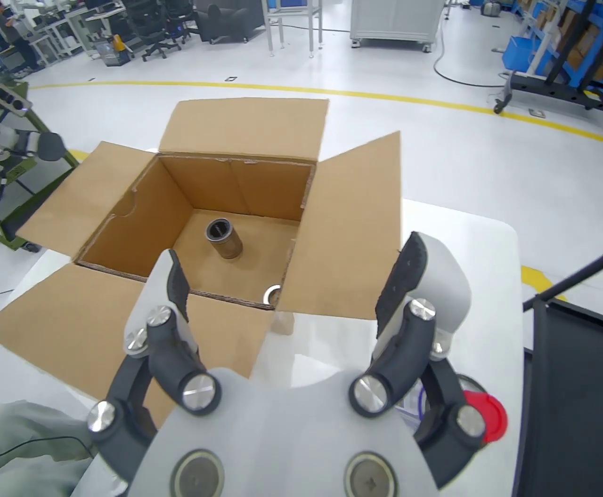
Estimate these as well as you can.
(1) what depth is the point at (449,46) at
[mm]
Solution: 2387
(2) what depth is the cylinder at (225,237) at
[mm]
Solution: 399
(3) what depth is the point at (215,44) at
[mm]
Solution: 3165
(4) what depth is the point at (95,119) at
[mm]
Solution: 2096
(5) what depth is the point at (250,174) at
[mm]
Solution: 403
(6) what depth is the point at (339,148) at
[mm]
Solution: 1563
